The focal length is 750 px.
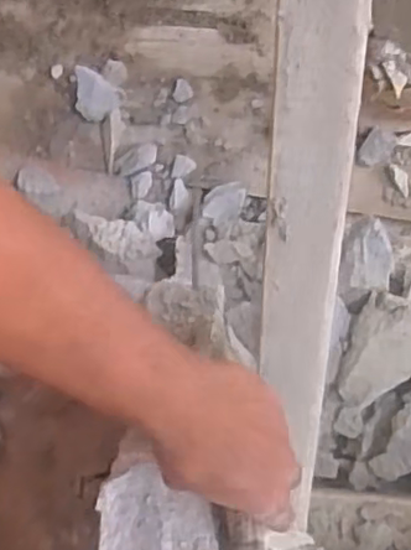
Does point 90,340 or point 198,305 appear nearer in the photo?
point 90,340

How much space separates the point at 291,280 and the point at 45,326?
21.5 cm

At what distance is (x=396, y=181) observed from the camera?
1.238 metres

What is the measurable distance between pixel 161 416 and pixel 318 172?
7.09 inches

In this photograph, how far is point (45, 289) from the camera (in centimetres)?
37.7

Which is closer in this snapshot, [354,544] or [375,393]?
[354,544]

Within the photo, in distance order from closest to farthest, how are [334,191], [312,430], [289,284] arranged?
[334,191]
[289,284]
[312,430]

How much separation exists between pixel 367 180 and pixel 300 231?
0.784 metres

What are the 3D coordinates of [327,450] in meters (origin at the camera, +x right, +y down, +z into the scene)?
(0.157, 0.221, 0.978)

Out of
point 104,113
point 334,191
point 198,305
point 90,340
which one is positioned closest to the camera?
point 90,340

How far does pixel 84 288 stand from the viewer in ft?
1.315

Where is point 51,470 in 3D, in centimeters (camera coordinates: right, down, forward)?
(-22.0, 27.9, 115.2)

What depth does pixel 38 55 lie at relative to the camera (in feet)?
4.498

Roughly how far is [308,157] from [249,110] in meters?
0.829

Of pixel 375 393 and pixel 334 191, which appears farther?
pixel 375 393

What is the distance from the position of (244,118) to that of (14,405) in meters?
0.584

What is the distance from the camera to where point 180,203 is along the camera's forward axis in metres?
1.261

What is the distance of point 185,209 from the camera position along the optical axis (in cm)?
125.3

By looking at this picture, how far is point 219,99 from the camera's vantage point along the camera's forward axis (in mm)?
1288

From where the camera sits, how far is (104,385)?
0.418 m

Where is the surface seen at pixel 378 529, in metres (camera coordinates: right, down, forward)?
(0.186, 0.270, 0.826)

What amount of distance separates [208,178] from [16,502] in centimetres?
57.4

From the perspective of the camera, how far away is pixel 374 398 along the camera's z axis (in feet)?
3.024
